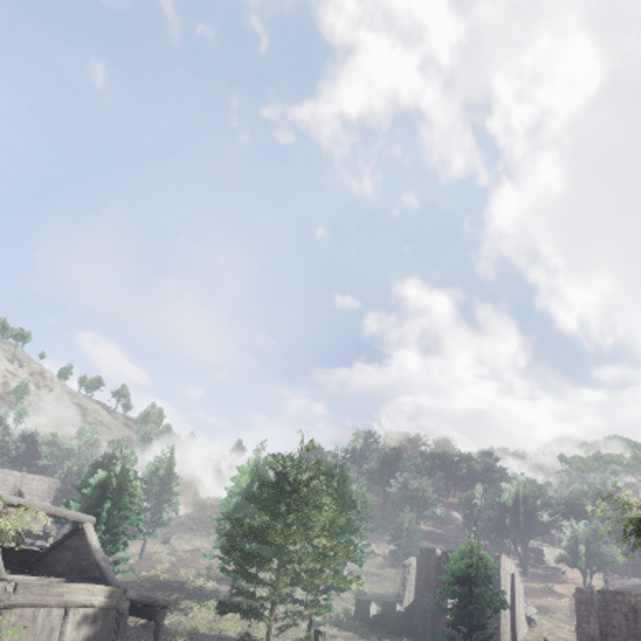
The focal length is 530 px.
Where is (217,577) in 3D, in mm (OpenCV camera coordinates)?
(-9522, 24681, 50634)

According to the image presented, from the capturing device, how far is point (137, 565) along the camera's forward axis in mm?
53845

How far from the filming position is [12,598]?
19567 mm

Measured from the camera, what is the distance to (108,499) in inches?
1341

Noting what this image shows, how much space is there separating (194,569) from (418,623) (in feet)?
87.9

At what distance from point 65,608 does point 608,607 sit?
30.5 m

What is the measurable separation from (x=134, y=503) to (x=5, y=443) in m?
55.1

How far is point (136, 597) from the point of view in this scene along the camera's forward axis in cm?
2290

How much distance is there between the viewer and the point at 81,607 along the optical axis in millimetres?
21285

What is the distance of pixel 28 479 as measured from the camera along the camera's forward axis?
160 ft

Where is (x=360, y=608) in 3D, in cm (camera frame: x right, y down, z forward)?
(317, 2148, 3817)

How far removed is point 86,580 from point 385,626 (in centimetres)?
2228

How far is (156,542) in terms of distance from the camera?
77.5 m

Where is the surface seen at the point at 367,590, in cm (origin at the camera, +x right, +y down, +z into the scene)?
(493, 2713, 5144)

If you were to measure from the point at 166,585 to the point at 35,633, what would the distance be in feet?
91.7

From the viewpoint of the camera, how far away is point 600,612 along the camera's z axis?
3112cm

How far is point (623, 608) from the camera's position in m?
30.5
